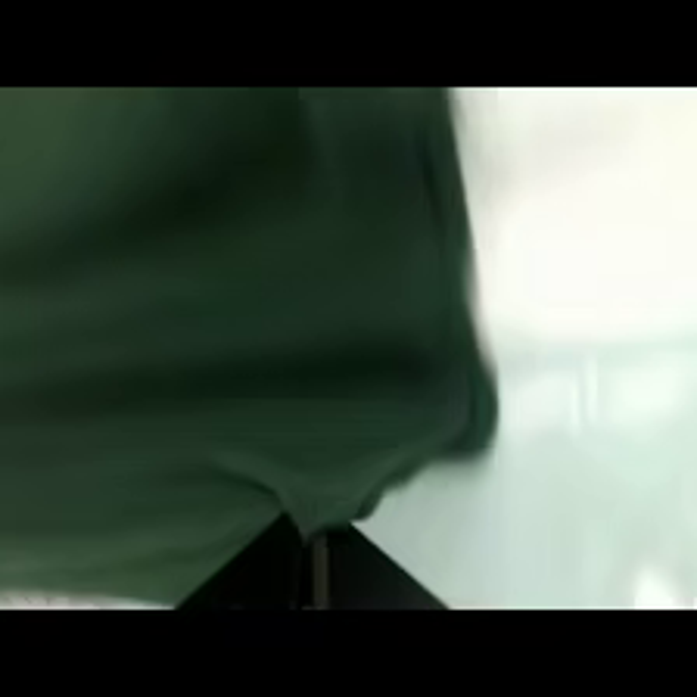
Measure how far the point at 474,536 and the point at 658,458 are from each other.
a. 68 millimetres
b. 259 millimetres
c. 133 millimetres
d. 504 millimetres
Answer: a
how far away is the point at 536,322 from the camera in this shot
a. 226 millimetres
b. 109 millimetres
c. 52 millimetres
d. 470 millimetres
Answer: a
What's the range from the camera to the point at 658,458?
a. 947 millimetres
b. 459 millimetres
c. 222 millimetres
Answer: c
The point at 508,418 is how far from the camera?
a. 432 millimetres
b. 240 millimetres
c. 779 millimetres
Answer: b
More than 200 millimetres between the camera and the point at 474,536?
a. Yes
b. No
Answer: a
